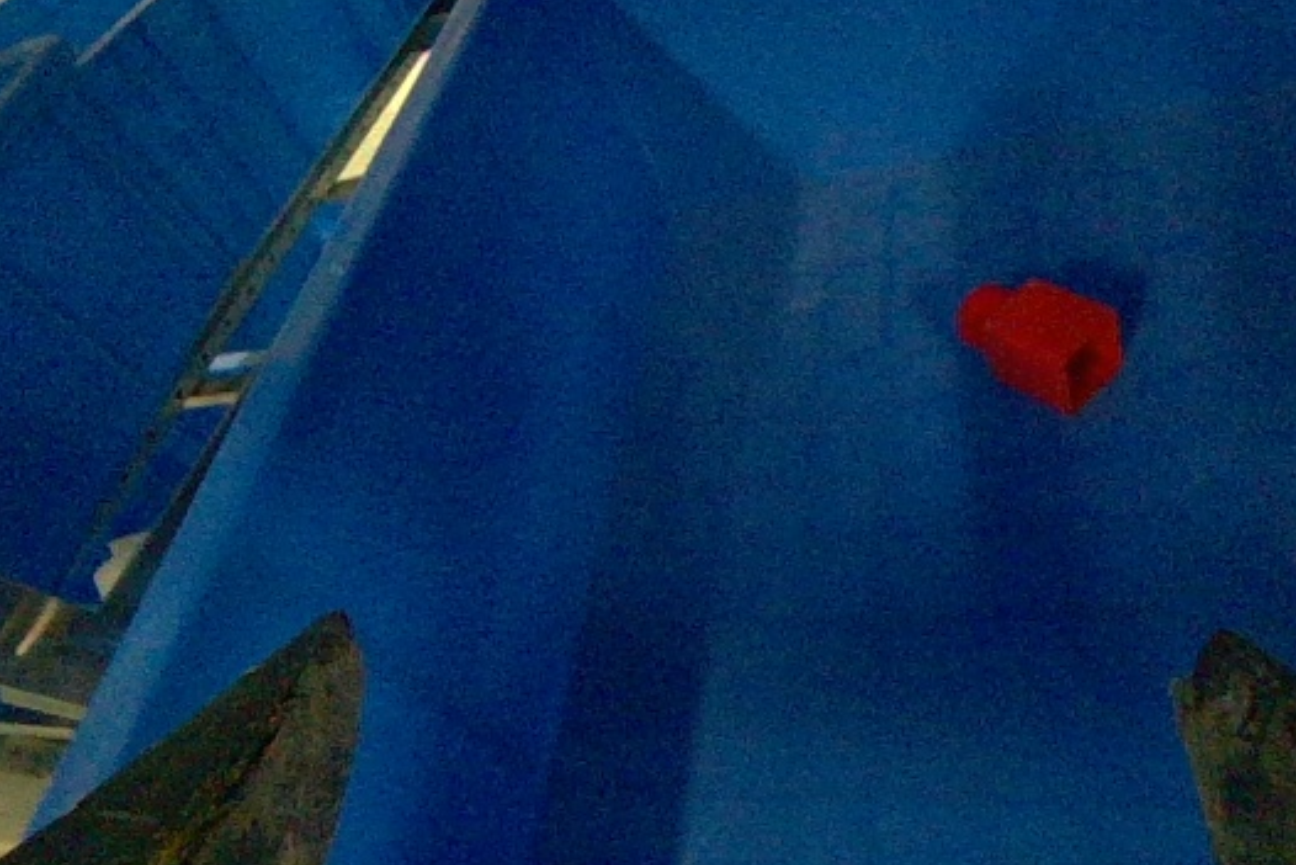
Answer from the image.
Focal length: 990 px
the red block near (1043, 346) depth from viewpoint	363 mm
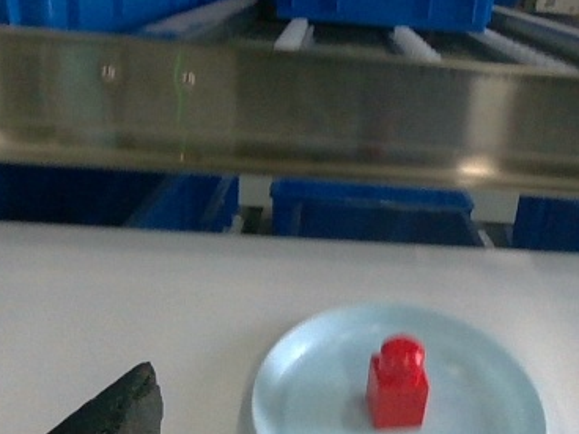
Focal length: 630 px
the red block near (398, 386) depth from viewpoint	378 mm
